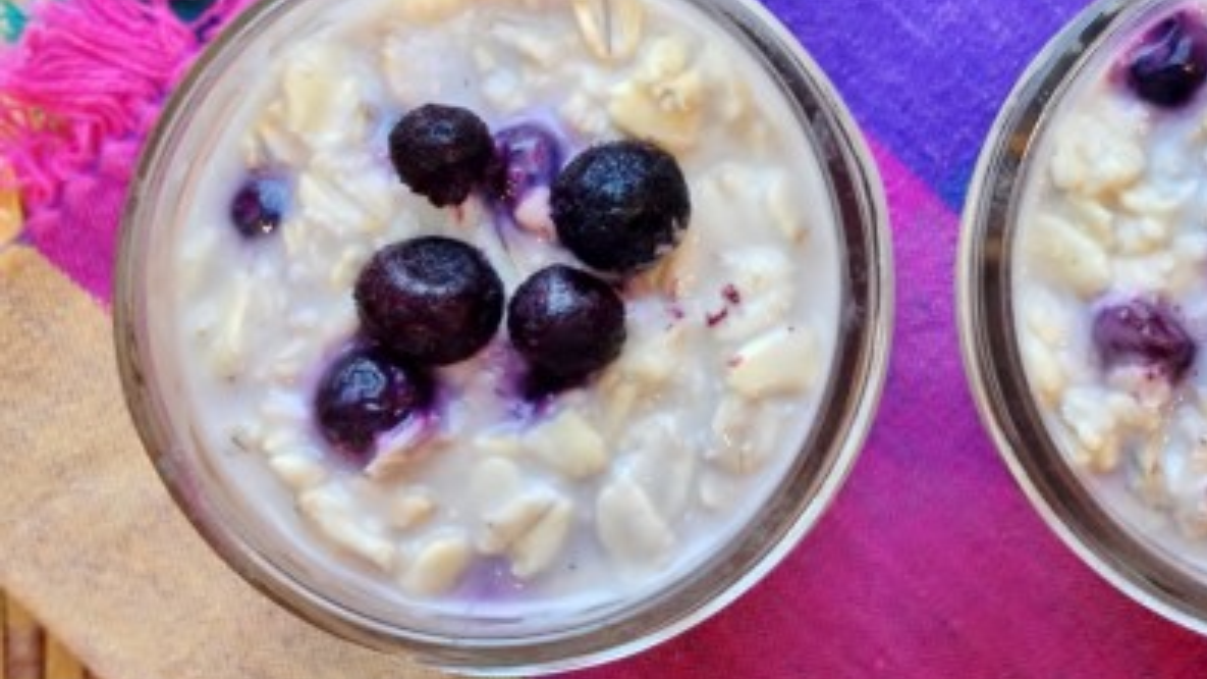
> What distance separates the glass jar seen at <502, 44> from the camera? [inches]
Approx. 14.9 inches.
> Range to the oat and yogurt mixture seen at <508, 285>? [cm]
Approx. 37.4 centimetres.
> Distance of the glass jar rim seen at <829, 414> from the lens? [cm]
Approx. 37.9 centimetres.
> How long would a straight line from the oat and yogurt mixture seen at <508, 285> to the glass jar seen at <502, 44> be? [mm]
Approx. 26 millimetres.
